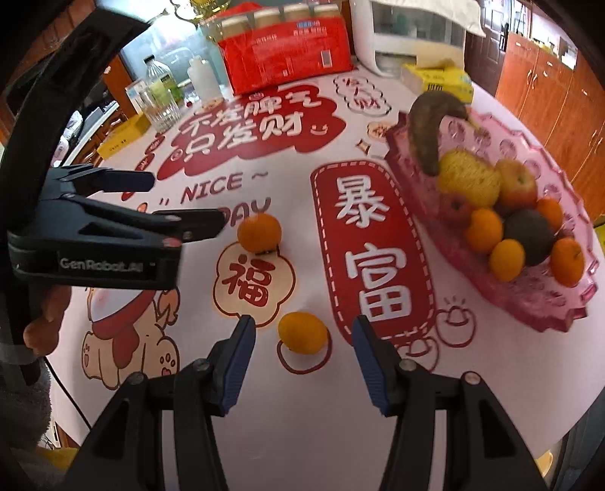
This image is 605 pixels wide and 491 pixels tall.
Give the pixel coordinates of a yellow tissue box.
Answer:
[442, 81]

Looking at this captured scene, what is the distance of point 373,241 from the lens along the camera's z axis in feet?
0.683

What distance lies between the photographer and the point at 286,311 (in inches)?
7.55

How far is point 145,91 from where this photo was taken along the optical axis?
0.396 m

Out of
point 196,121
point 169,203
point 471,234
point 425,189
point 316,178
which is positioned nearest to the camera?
point 471,234

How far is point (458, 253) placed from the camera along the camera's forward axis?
17.2 cm

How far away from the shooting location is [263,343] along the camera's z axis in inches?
7.18

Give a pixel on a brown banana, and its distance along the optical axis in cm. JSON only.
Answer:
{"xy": [429, 128], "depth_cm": 16.7}

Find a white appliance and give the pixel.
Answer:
(412, 38)

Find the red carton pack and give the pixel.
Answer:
(287, 49)

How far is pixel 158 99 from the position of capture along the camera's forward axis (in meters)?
0.411

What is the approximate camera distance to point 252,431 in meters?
0.149

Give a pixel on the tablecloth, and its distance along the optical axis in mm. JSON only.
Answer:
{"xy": [303, 434], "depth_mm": 144}

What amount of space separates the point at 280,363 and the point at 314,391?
3.6 cm

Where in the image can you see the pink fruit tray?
[529, 302]

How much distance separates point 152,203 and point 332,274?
11.31 inches

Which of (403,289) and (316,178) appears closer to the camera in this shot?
(403,289)

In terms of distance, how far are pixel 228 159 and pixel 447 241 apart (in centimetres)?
29.7

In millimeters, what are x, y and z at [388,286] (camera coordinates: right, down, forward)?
(73, 22, 188)

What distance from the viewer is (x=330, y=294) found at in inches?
7.58

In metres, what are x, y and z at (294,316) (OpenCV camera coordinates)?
(-0.006, 0.041, 0.165)

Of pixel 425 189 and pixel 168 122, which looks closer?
pixel 425 189

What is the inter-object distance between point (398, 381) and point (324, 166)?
0.807 ft
